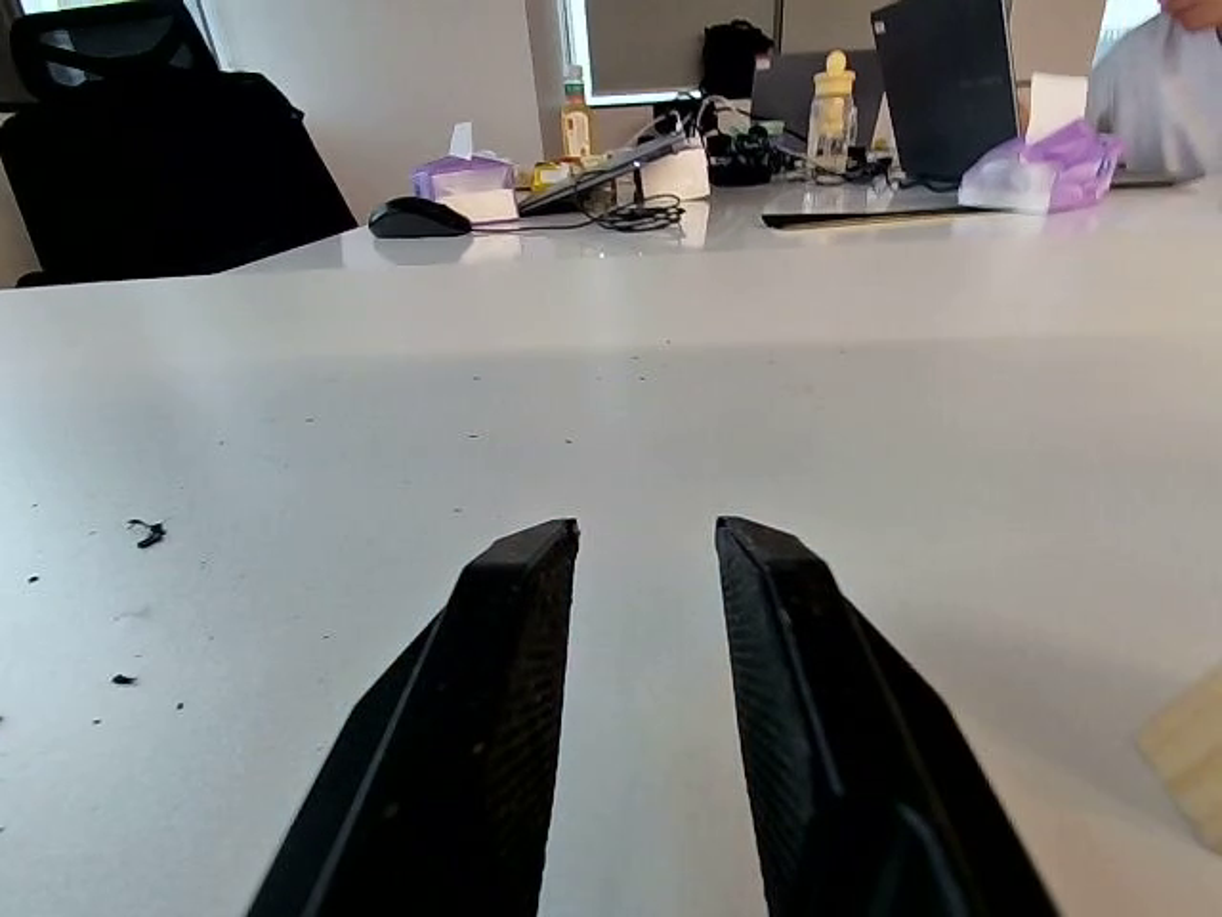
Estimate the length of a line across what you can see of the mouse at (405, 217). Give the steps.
Real span: about 11.1 cm
Opposite edges: (369, 217), (466, 217)
Span in pixels = 466 - 369 = 97 px
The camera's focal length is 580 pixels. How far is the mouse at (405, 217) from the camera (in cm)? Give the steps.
Depth = focal length * real span / span in pixels = 580 * 11.1 / 97 = 66.4 cm
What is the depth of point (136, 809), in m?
0.10
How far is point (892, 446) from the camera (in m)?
0.20
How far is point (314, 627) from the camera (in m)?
0.14
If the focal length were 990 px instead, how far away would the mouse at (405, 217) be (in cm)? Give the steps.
Depth = focal length * real span / span in pixels = 990 * 11.1 / 97 = 113.3 cm
